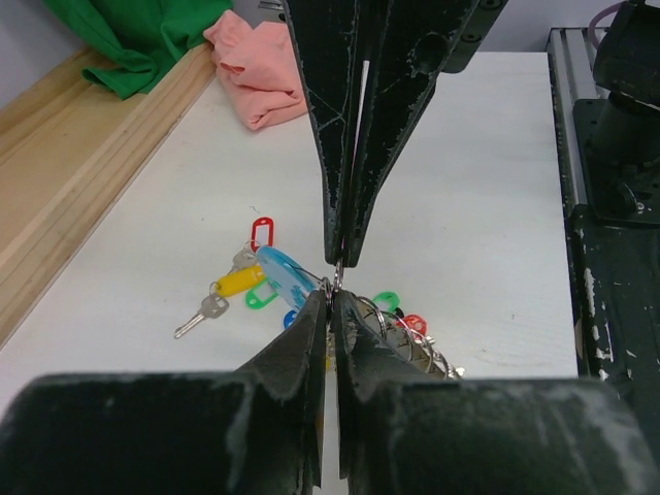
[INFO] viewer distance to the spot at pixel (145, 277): 39 centimeters
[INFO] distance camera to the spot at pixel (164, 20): 59 centimeters
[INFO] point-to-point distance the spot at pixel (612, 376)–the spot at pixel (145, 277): 40 centimeters
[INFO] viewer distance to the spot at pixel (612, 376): 28 centimeters
